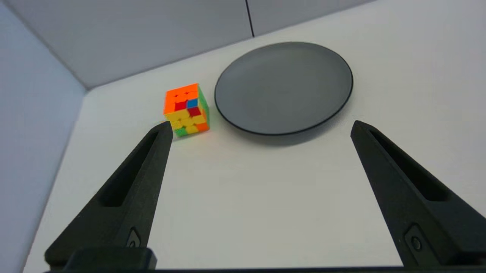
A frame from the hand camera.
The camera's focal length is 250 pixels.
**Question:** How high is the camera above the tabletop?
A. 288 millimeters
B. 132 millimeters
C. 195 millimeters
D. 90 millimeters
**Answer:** A

